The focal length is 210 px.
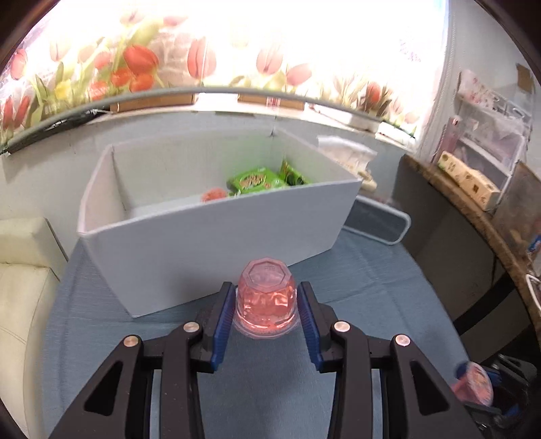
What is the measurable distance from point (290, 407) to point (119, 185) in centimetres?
36.7

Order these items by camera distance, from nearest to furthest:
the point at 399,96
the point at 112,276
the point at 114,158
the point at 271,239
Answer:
the point at 112,276 < the point at 271,239 < the point at 114,158 < the point at 399,96

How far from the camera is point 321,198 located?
8.15 inches

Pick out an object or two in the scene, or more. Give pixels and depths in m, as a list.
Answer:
- open white rectangular cardboard box (216, 233): 0.162 m

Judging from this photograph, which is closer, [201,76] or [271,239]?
[271,239]

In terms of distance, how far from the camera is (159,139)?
256 millimetres

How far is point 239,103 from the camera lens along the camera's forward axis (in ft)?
1.653

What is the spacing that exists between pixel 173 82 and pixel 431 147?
871 millimetres

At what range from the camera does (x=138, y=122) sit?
1.173ft

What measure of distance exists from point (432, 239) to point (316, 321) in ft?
4.624

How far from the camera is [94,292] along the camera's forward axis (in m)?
0.178

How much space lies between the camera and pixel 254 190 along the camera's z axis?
32.6cm

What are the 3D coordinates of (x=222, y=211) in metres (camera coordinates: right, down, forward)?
(-0.033, -0.017, 0.151)

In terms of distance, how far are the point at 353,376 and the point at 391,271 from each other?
0.971 ft

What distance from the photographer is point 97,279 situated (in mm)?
192

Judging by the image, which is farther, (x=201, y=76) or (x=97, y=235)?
(x=201, y=76)

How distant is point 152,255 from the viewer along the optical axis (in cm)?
14.1

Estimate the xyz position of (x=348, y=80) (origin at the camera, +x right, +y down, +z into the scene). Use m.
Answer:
(0.213, -0.403, 0.406)
